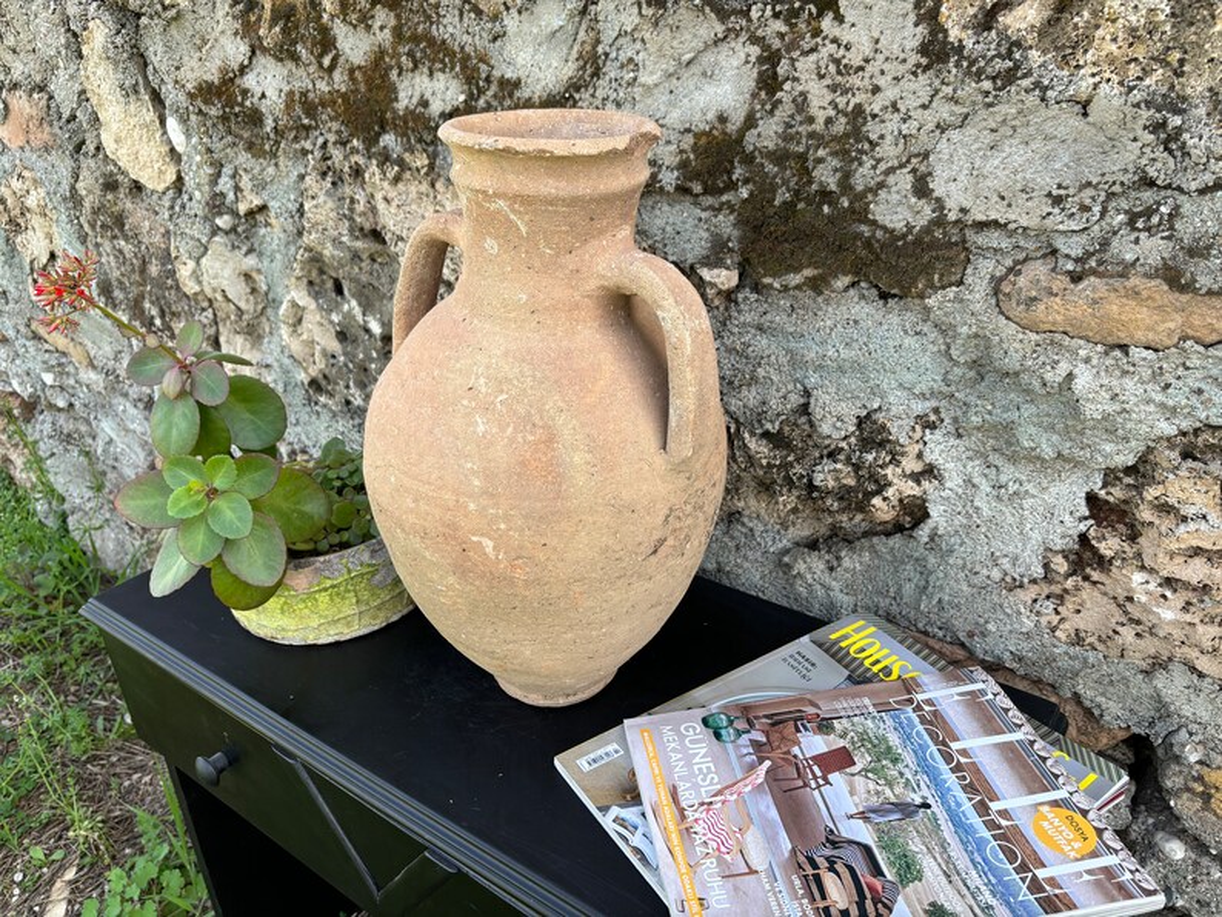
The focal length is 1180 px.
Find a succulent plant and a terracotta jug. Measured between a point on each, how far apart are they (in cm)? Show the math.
Succulent plant: at (203, 456), depth ≈ 81.3 cm
Terracotta jug: at (545, 410), depth ≈ 66.0 cm
Difference in the image plane ≈ 24.5 cm
Depth difference = 81.3 - 66.0 = 15.3 cm
Total distance = √(difference in the image plane² + depth difference²) = √(24.5² + 15.3²) = 28.9 cm
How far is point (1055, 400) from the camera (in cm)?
74.1
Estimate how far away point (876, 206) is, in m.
0.75
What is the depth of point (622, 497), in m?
0.67
